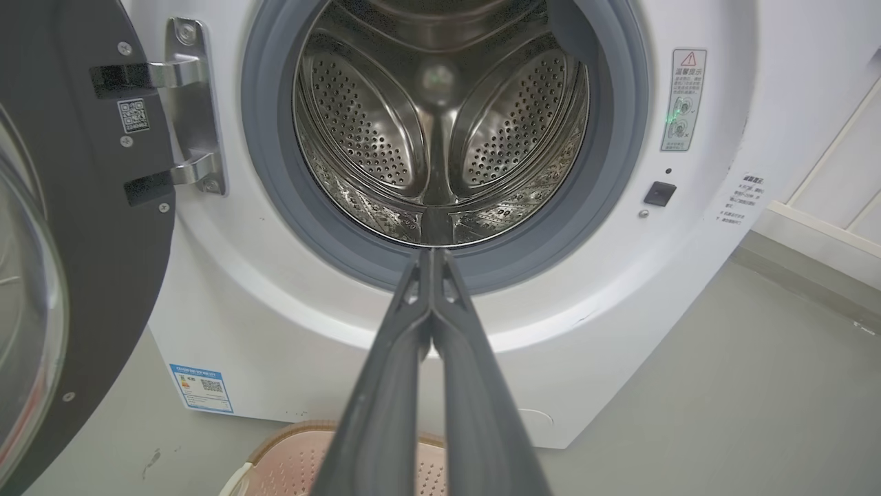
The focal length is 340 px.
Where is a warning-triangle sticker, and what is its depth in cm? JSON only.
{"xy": [684, 99], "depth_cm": 27.0}
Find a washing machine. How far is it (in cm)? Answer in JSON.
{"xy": [689, 275], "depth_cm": 34.6}
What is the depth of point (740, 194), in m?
0.295
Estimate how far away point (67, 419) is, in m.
0.231
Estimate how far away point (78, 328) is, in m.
0.227
